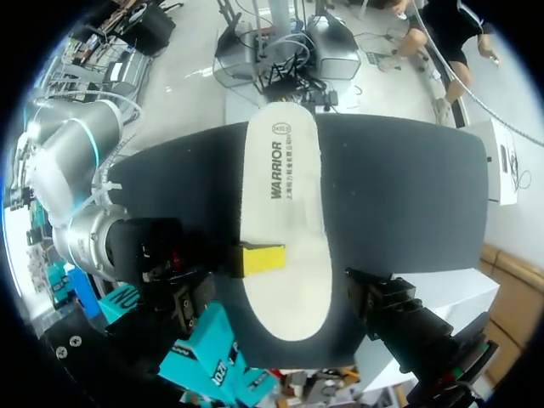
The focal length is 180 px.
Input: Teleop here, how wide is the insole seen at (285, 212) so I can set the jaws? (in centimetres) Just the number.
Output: 7.1
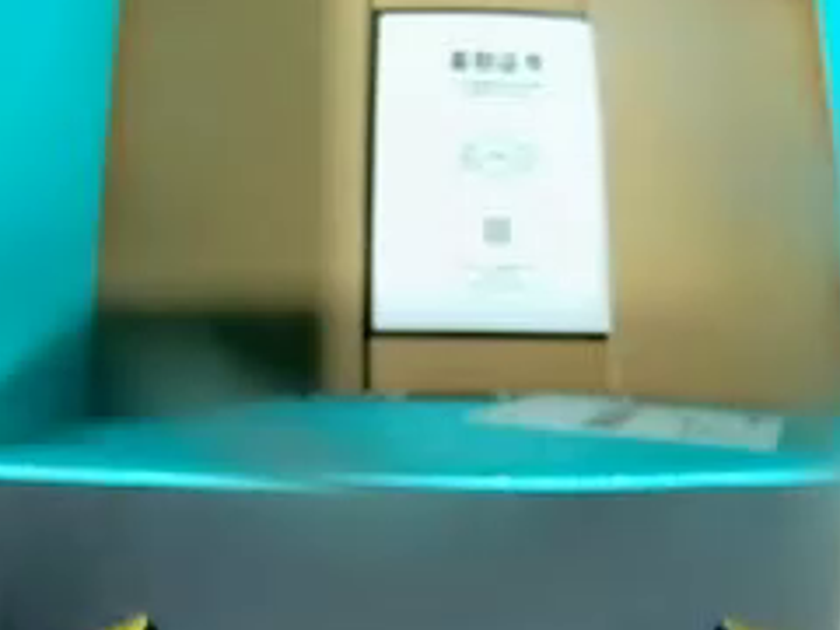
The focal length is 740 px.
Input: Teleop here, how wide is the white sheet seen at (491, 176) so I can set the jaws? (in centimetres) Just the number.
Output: 11.2
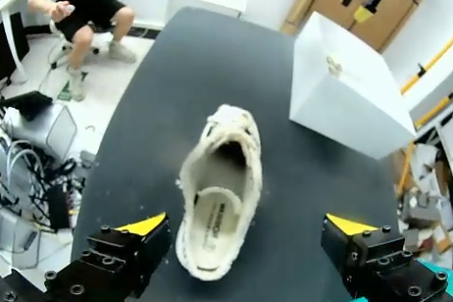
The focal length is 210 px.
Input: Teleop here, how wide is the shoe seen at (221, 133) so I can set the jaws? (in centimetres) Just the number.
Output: 9.1
